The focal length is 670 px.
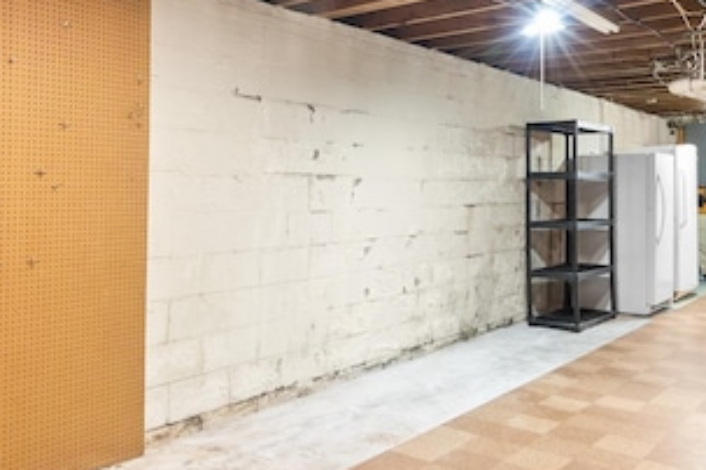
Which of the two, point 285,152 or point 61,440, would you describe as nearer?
point 61,440

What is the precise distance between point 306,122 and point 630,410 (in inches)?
101

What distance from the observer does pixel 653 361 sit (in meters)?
5.28

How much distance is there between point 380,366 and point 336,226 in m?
1.14

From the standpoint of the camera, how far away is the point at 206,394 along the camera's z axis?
3.64 metres

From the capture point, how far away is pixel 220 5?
3535mm

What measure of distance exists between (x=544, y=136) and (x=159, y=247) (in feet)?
15.9

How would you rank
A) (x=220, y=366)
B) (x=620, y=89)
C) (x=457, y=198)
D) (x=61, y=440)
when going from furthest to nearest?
(x=620, y=89), (x=457, y=198), (x=220, y=366), (x=61, y=440)

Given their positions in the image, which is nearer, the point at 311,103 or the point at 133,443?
the point at 133,443

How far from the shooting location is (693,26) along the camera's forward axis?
4.69 meters

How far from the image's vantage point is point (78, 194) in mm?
2900

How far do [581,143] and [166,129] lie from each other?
587 cm

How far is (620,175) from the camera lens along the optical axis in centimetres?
709

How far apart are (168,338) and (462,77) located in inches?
138

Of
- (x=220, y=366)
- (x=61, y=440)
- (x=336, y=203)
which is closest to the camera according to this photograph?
(x=61, y=440)

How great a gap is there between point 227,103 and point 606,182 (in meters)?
4.56

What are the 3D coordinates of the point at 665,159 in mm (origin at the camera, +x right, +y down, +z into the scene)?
(3244, -827, 7186)

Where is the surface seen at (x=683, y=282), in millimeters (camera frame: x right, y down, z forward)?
(3764, 504, 8038)

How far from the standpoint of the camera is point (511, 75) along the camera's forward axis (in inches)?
253

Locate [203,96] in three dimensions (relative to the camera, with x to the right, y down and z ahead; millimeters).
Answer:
(-811, -753, 3480)

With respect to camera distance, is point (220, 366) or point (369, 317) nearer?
point (220, 366)

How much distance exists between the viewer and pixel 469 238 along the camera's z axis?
5934mm

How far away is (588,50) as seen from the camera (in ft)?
18.2
